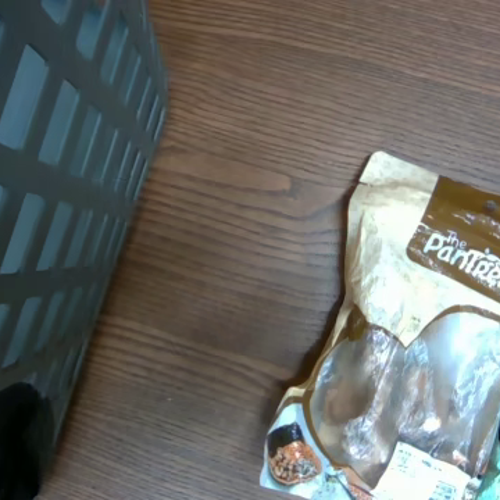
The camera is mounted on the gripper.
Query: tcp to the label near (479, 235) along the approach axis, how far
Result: 0.169 meters ahead.
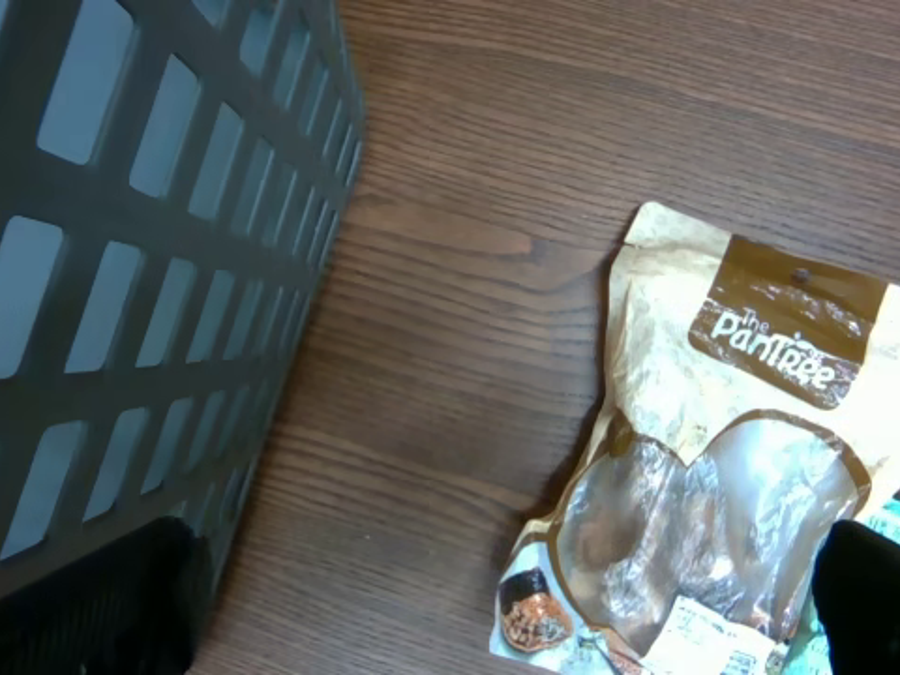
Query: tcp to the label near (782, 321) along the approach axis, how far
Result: 0.168 meters ahead.
